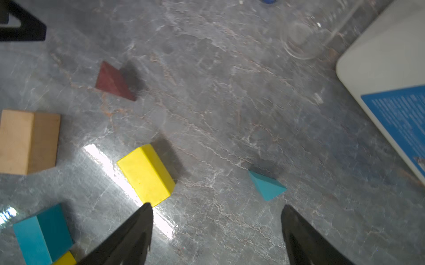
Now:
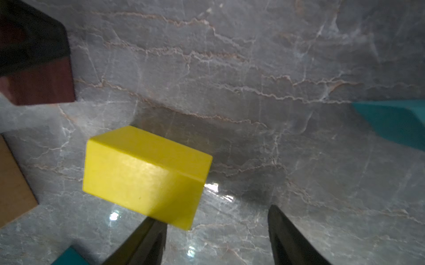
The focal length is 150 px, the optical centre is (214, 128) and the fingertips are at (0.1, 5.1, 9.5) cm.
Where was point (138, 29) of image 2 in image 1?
[173, 104]
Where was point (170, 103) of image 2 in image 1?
[173, 140]
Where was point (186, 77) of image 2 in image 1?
[185, 132]
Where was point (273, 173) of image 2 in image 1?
[209, 191]
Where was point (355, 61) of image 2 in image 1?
[252, 154]
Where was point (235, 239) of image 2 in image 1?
[177, 225]
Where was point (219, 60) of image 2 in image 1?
[202, 132]
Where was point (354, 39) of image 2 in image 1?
[253, 146]
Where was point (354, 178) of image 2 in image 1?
[242, 205]
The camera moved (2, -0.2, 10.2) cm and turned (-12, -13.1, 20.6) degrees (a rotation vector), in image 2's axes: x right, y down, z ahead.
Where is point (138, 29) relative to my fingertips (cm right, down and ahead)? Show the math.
Same point in image 1: (173, 104)
Lens distortion: small
Corrected for the turn = (173, 104) rotated by (12, 13.1, -20.6) degrees = (195, 83)
Parallax in x = 195 - 138 = 57 px
Pixels from centre = 195 - 214 = -19 px
Depth = (focal length * move right - pixels from centre * move ahead) / parallax = (150 * 2 - (-19) * 10.2) / 57 = (300 - (-193.8)) / 57 = 493.8 / 57 = 8.7 cm
Right of the camera ≈ -4.4 cm
Down from the camera ≈ -5.4 cm
From the fingertips = (right, down, depth) - fingertips = (-4.4, -5.4, 8.7) - (0.1, 5.1, 9.5) = (-4.5, -10.5, -0.8) cm
Would the fingertips close on that exact spot? no
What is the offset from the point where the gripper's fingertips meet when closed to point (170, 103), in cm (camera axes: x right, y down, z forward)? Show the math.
Same point in image 1: (173, 140)
Lens distortion: small
Corrected for the turn = (173, 140) rotated by (12, 13.1, -20.6) degrees = (209, 116)
Parallax in x = 209 - 170 = 39 px
Pixels from centre = 209 - 214 = -5 px
Depth = (focal length * move right - pixels from centre * move ahead) / parallax = (150 * 2 - (-5) * 10.2) / 39 = (300 - (-51)) / 39 = 351 / 39 = 9.0 cm
Right of the camera = (x - centre x) * depth / focal length = (170 - 214) * 9.0 / 150 = -2.6 cm
Down from the camera = (y - centre y) * depth / focal length = (103 - 128) * 9.0 / 150 = -1.5 cm
From the fingertips = (right, down, depth) - fingertips = (-2.6, -1.5, 9.0) - (0.1, 5.1, 9.5) = (-2.7, -6.6, -0.5) cm
Would the fingertips close on that exact spot? no
